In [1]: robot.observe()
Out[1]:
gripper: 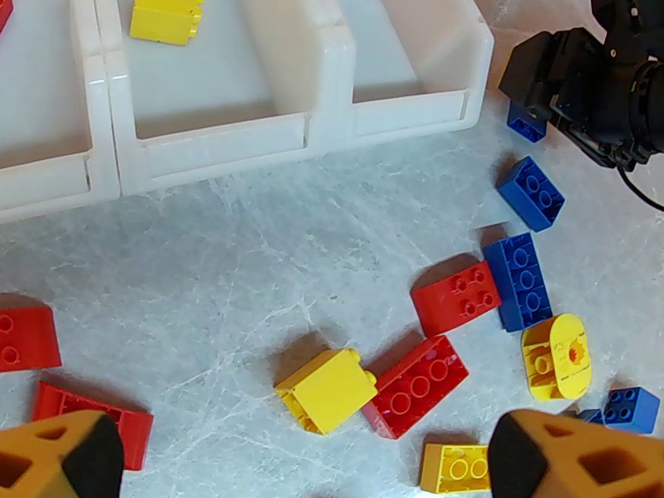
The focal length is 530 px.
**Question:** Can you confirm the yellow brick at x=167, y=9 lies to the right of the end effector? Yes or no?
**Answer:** no

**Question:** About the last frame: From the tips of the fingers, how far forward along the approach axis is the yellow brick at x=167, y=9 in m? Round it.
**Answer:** about 0.26 meters

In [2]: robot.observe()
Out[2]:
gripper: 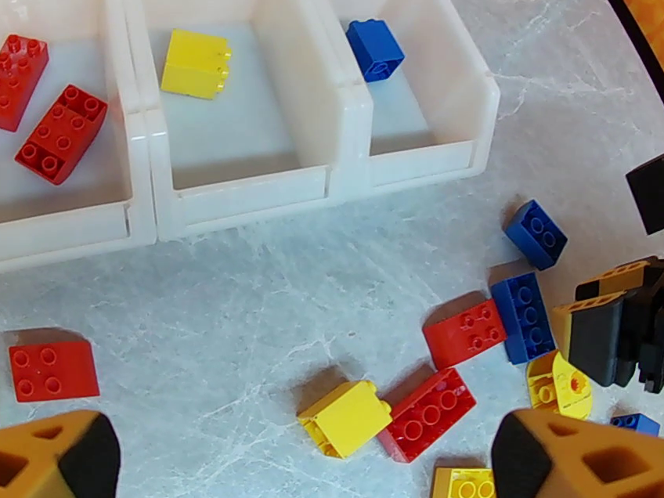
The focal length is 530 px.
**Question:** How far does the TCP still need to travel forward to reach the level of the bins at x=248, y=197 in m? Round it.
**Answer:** about 0.20 meters

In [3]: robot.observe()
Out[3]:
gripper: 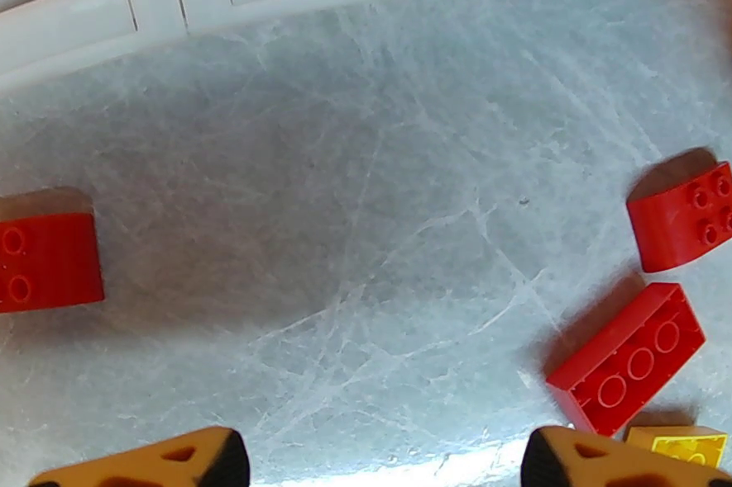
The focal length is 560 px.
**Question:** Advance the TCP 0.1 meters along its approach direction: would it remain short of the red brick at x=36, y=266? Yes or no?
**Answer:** no

